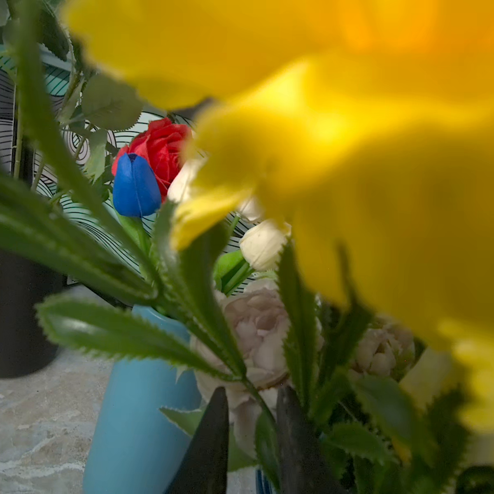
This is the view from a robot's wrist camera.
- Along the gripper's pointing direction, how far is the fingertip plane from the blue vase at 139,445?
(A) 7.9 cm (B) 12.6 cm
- A
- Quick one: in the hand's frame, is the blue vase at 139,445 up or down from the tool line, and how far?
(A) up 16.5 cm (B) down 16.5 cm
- B
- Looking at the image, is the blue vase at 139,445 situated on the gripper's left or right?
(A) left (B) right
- A
